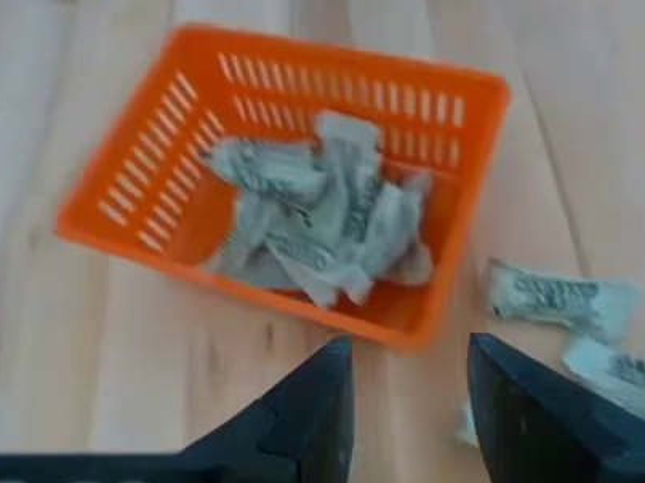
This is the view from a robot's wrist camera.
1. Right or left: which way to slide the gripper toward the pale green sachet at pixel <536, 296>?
right
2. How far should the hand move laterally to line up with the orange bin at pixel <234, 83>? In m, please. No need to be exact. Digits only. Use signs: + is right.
-0.08
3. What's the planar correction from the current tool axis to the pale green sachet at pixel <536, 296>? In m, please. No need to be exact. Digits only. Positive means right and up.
0.06, -0.03
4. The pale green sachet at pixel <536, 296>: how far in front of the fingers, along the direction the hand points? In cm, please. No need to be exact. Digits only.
10
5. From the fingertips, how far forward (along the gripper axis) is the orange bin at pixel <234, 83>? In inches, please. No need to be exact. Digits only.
7
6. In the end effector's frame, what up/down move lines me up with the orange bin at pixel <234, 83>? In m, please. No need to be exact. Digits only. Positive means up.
0.05
